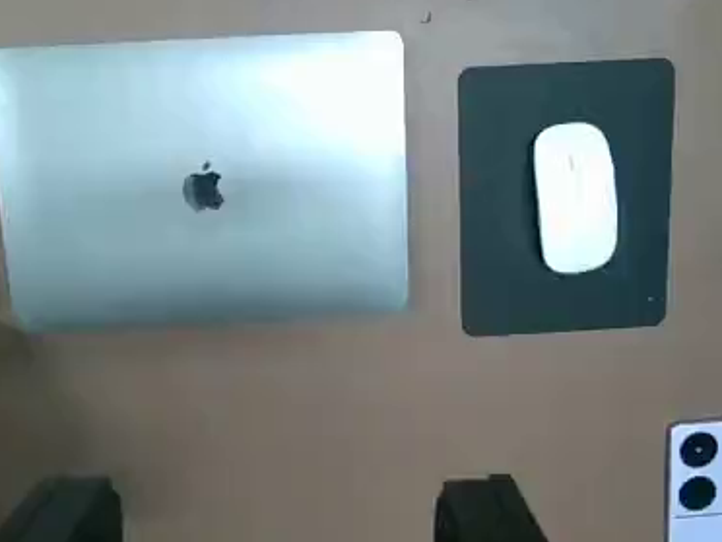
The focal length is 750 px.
Determine whether the spot at (136, 86) is located at a distance greater than 20 centimetres from the camera. Yes or no?
Answer:
Yes.
Please report the distance between the lens and the Apple laptop @ (195, 183). [cm] Roughly is fine.
Answer:
The Apple laptop @ (195, 183) sits about 56 centimetres away.
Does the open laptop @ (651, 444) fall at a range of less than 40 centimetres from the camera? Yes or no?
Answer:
There isn't an open laptop in this view.
Estimate depth: the spot at (160, 294). [cm] Roughly is fine.
Answer:
57 centimetres from the camera.
